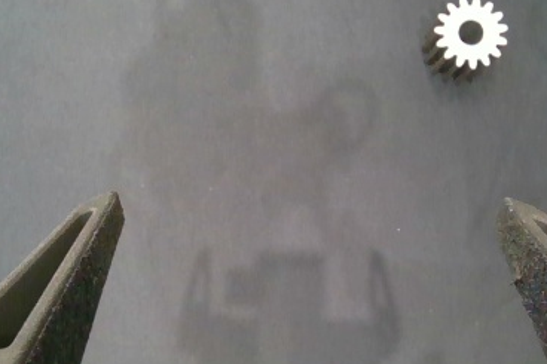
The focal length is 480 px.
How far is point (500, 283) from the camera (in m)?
0.300
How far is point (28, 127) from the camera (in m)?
0.302
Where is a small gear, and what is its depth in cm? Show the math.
Position in the image: (465, 40)
Edge pixels: (439, 24), (498, 56)
Size in the image = sqrt((498 - 439)**2 + (56 - 24)**2) = 67 px
Actual size ~ 3.9 cm
Distance = focal length * actual size / size in the image = 480 * 3.9 / 67 = 27.9 cm
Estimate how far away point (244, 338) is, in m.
0.299
